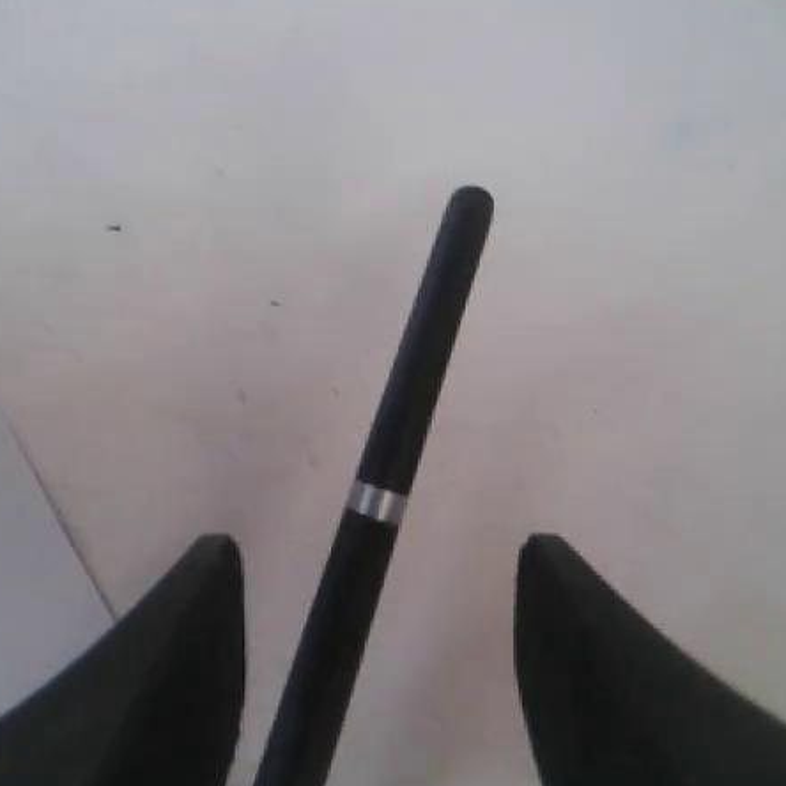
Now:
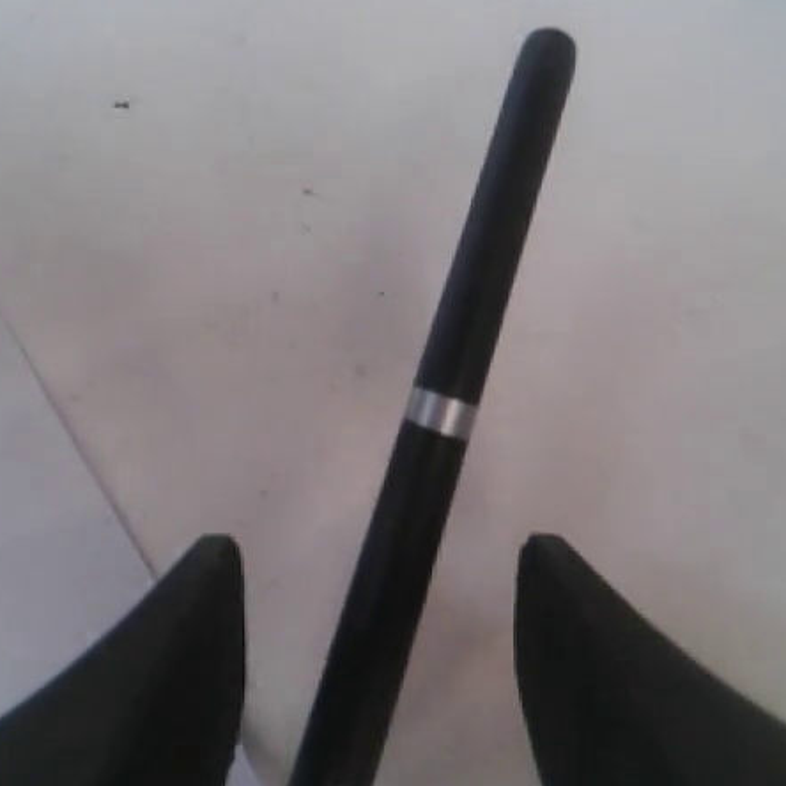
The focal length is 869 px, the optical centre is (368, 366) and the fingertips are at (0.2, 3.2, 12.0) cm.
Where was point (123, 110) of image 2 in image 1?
[114, 232]
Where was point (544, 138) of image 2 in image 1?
[465, 278]
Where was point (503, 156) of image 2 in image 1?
[431, 294]
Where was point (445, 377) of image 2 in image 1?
[381, 472]
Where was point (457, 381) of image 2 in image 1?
[391, 475]
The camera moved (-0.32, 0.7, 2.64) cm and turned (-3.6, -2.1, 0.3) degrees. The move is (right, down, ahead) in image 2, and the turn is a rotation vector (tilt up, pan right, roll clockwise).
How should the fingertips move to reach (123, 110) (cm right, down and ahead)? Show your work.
In image 1: (114, 232)
Lens distortion: small
With the camera's turn undone = (114, 232) rotated by (3.6, 2.1, -0.3) degrees = (145, 178)
Shift in y = 178 - 110 = 68 px
Pixels from centre = 178 - 366 = -188 px
Depth = (focal length · move down - pixels from centre · move ahead) / shift = (869 · 0.7 - (-188) · 2.64) / 68 = (608.3 - (-496.32)) / 68 = 1104.62 / 68 = 16.2 cm
Right of the camera = (x - centre x) · depth / focal length = (123 - 368) · 16.2 / 869 = -4.6 cm
Down from the camera = (y - centre y) · depth / focal length = (110 - 366) · 16.2 / 869 = -4.8 cm
From the fingertips = (right, down, depth) - fingertips = (-4.6, -4.8, 16.2) - (0.2, 3.2, 12.0) = (-4.8, -8.0, 4.2) cm
If I closed now, would that point be between the fingertips? no
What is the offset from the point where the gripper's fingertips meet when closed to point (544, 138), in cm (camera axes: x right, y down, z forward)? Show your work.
In image 1: (465, 278)
Lens distortion: small
With the camera's turn undone = (465, 278) rotated by (3.6, 2.1, -0.3) degrees = (498, 221)
Shift in y = 221 - 138 = 83 px
Pixels from centre = 221 - 366 = -145 px
Depth = (focal length · move down - pixels from centre · move ahead) / shift = (869 · 0.7 - (-145) · 2.64) / 83 = (608.3 - (-382.8)) / 83 = 991.1 / 83 = 11.9 cm
Right of the camera = (x - centre x) · depth / focal length = (544 - 368) · 11.9 / 869 = 2.4 cm
Down from the camera = (y - centre y) · depth / focal length = (138 - 366) · 11.9 / 869 = -3.1 cm
From the fingertips = (right, down, depth) - fingertips = (2.4, -3.1, 11.9) - (0.2, 3.2, 12.0) = (2.2, -6.3, -0.1) cm
If I closed now, would that point be between the fingertips? no
